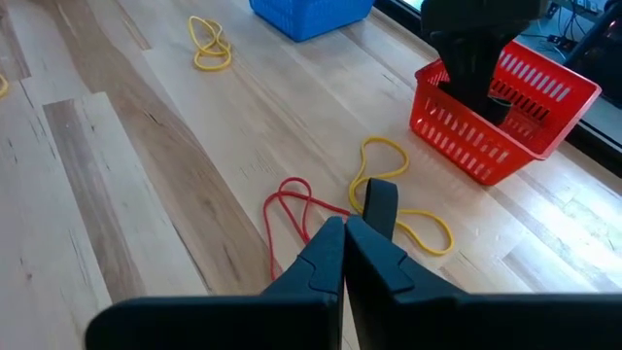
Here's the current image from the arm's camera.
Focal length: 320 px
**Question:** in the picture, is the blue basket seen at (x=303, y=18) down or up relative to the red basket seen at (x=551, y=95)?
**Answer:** up

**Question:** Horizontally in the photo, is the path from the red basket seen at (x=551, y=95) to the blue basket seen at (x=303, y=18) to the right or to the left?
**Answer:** left

